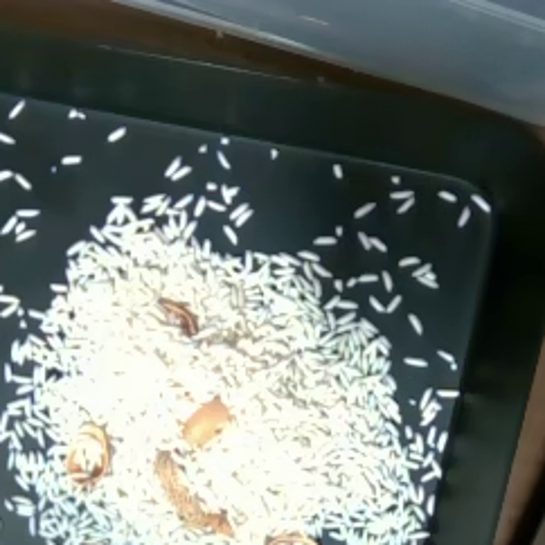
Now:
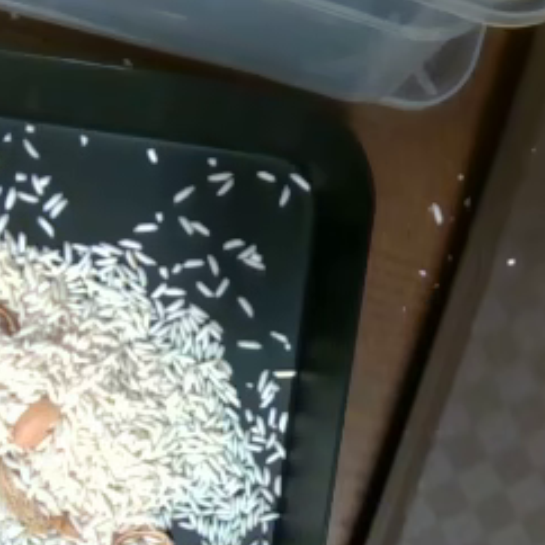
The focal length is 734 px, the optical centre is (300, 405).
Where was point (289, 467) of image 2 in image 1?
[444, 487]
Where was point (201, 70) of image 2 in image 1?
[394, 90]
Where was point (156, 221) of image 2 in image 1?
[335, 235]
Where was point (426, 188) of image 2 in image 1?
out of view
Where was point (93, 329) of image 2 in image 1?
[266, 336]
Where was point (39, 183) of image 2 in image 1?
[228, 193]
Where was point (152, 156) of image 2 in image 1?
[337, 172]
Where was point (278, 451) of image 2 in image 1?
[434, 470]
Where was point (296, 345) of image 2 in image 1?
[462, 366]
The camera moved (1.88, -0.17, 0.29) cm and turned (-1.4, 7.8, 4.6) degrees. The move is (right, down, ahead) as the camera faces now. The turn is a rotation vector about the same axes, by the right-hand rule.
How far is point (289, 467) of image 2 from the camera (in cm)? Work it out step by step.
In image 1: (444, 487)
Lens distortion: small
With the camera's turn undone = (444, 487) rotated by (1.4, -7.8, -4.6) degrees = (347, 460)
Disparity in x = 347 - 289 = 58 px
Pixels from centre = 347 - 300 = 47 px
Depth = (focal length * move right - pixels from centre * move ahead) / disparity = (734 * 1.88 - 47 * 0.29) / 58 = (1379.92 - 13.63) / 58 = 1366.29 / 58 = 23.6 cm
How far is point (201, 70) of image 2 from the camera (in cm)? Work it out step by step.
In image 1: (394, 90)
Lens distortion: small
With the camera's turn undone = (394, 90) rotated by (1.4, -7.8, -4.6) degrees = (268, 68)
Disparity in x = 268 - 201 = 67 px
Pixels from centre = 268 - 300 = -32 px
Depth = (focal length * move right - pixels from centre * move ahead) / disparity = (734 * 1.88 - (-32) * 0.29) / 67 = (1379.92 - (-9.28)) / 67 = 1389.2 / 67 = 20.7 cm
